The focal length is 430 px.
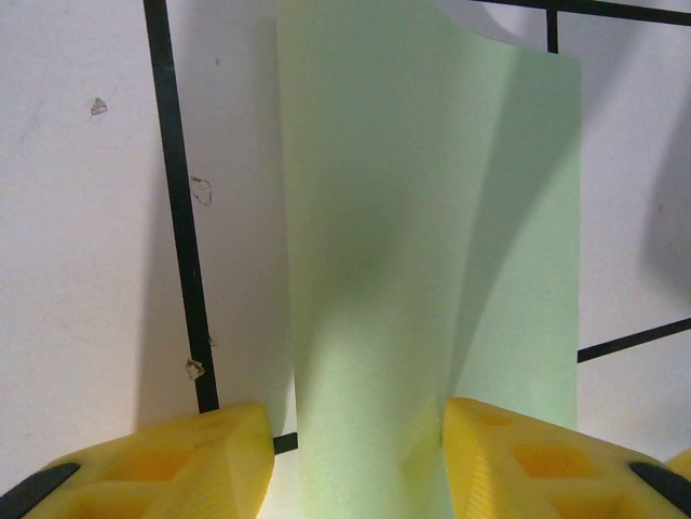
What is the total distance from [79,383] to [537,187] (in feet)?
0.377

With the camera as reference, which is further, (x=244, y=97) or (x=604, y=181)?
(x=604, y=181)

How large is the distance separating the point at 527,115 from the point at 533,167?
1.4 centimetres

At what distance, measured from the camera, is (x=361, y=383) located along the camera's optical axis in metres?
0.096

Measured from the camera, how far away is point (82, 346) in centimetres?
7.8

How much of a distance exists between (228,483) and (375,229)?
5.6cm

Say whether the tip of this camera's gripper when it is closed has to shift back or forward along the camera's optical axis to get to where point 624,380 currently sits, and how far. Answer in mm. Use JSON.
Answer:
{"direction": "forward", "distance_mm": 42}

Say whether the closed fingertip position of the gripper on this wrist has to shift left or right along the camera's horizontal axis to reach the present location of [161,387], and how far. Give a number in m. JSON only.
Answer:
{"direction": "left", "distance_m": 0.037}

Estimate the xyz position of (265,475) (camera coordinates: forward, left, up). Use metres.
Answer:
(0.093, 0.017, -0.047)

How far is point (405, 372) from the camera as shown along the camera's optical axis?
10.0cm

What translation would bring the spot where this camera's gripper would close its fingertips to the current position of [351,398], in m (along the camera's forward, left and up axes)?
(0.002, 0.000, 0.004)

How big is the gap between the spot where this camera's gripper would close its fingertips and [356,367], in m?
0.011

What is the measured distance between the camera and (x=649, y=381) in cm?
14.0

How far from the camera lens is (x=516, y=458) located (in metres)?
0.069

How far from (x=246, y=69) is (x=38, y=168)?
0.138 feet

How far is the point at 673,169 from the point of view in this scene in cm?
13.8

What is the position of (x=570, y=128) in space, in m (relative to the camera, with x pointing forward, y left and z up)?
(0.118, -0.063, 0.037)

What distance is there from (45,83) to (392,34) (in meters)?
0.068

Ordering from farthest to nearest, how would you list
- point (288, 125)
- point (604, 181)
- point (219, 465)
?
point (604, 181) > point (288, 125) > point (219, 465)

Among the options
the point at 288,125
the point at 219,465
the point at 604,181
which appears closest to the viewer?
the point at 219,465

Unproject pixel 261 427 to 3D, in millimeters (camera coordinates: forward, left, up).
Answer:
(90, 17, -35)

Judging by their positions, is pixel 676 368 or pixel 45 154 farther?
pixel 676 368

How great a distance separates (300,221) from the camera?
0.295 ft

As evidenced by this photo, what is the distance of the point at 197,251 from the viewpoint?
8.4 cm

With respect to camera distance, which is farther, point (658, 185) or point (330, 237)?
point (658, 185)

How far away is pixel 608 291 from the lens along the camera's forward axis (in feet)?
0.426
